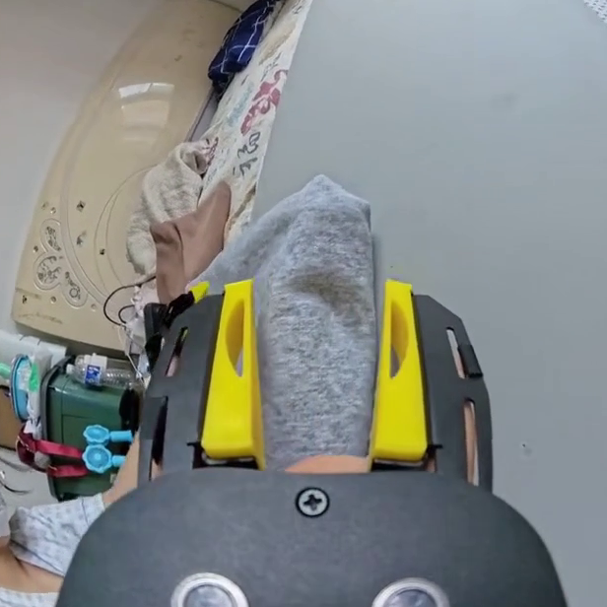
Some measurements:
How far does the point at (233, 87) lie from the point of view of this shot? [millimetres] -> Roughly 895 millimetres.
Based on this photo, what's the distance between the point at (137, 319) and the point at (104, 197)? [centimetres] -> 66.2 centimetres
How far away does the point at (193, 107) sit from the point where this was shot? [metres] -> Roughly 1.121 metres.
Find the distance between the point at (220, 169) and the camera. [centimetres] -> The camera is 66.8 centimetres from the point at (220, 169).
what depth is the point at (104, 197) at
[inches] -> It's roughly 39.1 inches from the lens.
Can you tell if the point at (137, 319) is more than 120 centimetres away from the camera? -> no
